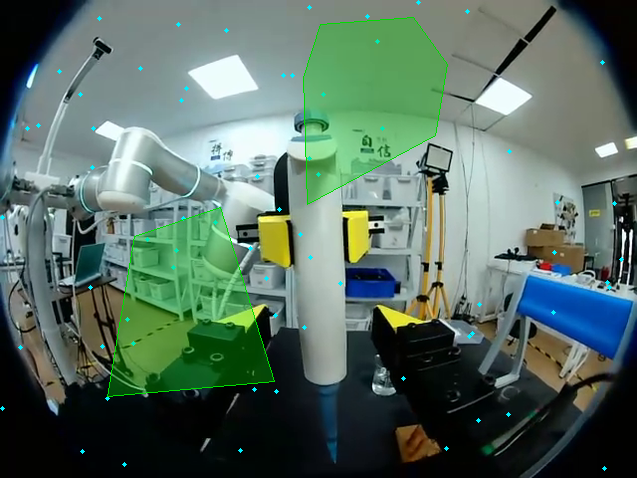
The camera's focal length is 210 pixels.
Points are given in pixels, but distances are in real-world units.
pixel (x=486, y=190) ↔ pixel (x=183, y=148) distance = 14.6 feet.
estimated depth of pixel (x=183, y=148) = 8.3 feet.
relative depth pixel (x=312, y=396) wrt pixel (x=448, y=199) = -6.1 feet.
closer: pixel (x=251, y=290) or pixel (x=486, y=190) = Pixel (x=251, y=290).
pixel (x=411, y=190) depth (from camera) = 5.7 feet.
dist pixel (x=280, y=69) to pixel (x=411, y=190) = 5.6 feet.
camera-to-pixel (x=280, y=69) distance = 5.1 feet.
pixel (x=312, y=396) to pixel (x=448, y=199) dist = 8.3 feet.
